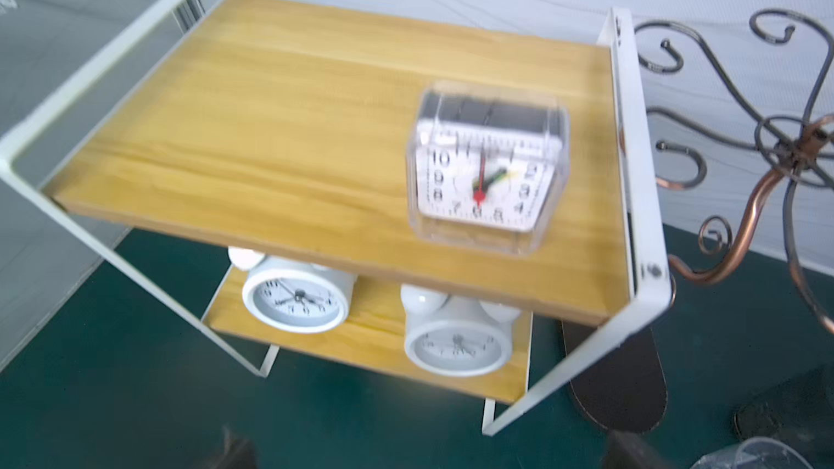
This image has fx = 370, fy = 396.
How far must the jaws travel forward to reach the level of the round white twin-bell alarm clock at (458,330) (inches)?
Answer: About 6.1 in
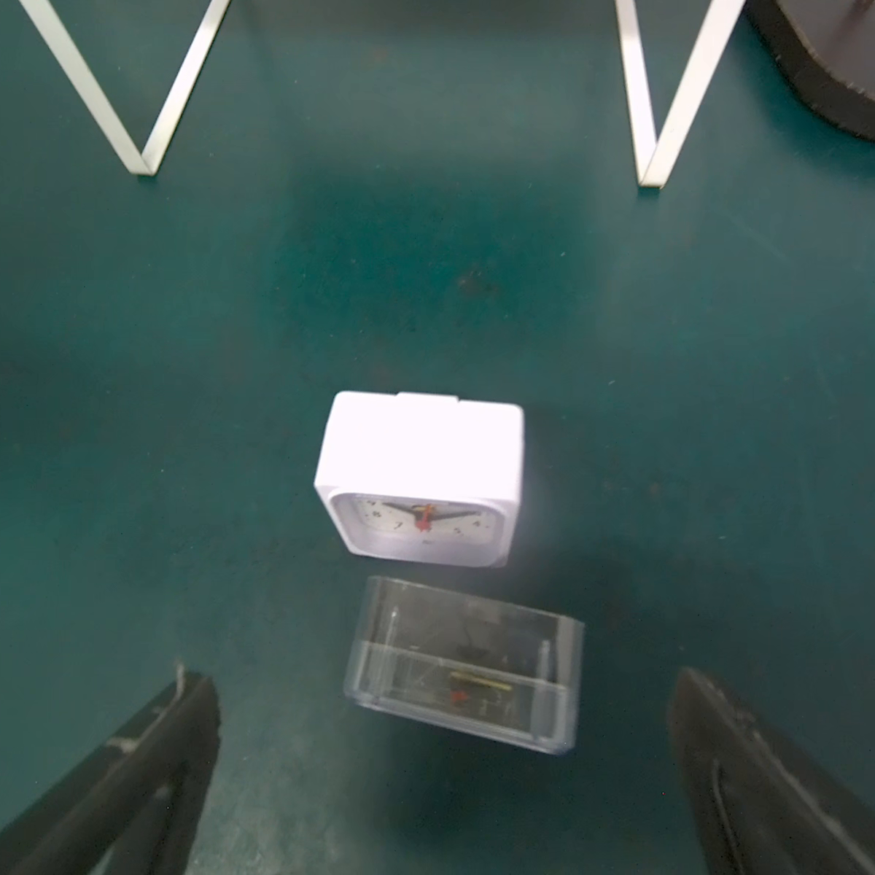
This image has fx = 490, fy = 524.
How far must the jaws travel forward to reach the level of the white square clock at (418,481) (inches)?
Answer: About 2.4 in
